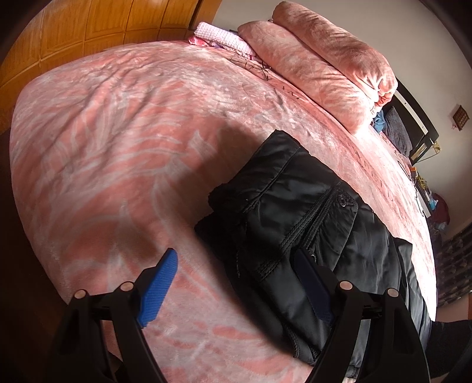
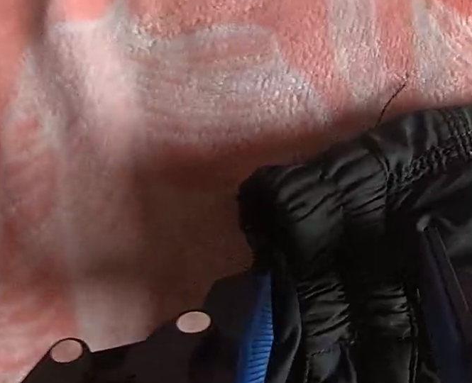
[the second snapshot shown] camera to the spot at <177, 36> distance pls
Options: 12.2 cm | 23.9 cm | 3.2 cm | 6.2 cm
12.2 cm
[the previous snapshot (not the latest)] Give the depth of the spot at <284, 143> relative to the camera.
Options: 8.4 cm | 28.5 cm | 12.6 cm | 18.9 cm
18.9 cm
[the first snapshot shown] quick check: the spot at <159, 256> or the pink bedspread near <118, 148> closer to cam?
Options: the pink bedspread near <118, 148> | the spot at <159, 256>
the spot at <159, 256>
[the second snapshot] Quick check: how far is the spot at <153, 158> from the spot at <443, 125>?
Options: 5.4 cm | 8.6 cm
8.6 cm
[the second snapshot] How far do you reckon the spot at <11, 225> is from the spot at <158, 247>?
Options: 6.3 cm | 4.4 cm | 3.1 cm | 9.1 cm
4.4 cm
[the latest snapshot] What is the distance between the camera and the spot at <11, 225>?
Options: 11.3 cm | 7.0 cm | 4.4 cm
11.3 cm
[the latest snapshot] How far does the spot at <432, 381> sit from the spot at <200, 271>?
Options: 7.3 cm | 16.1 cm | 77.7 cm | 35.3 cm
7.3 cm
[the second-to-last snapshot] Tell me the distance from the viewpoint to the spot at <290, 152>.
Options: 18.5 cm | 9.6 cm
18.5 cm
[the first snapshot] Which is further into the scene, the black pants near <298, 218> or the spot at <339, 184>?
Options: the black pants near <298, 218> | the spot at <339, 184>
the spot at <339, 184>
